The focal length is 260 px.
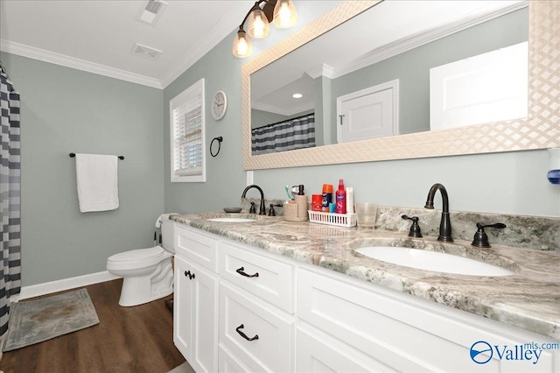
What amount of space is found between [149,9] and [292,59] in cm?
135

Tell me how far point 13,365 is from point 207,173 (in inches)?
71.1

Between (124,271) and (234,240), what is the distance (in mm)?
1707

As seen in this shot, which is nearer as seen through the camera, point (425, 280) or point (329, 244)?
point (425, 280)

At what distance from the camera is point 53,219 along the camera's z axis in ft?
8.90

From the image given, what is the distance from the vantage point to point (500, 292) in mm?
474

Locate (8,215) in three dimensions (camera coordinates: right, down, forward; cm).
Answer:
(-218, 24, 208)

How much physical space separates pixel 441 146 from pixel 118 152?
10.9 ft

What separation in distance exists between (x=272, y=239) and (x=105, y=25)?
2.55m

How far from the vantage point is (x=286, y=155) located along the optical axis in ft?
5.46

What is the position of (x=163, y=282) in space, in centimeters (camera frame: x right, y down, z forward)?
(-116, 95, 257)

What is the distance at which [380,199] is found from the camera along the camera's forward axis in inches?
47.4

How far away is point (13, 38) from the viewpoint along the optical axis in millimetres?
2400

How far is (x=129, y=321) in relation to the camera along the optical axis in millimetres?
2082

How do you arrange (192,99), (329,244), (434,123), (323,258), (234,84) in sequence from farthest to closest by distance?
(192,99), (234,84), (434,123), (329,244), (323,258)

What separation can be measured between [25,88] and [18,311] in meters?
2.10

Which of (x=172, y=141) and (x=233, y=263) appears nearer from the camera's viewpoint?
(x=233, y=263)

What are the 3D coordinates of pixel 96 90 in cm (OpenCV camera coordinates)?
(-211, -110, 297)

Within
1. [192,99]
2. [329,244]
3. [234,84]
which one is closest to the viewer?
[329,244]

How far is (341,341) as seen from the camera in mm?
679

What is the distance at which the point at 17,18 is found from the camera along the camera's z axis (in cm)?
214

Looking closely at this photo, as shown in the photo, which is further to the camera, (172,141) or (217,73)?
(172,141)

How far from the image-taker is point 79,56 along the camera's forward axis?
2.76m
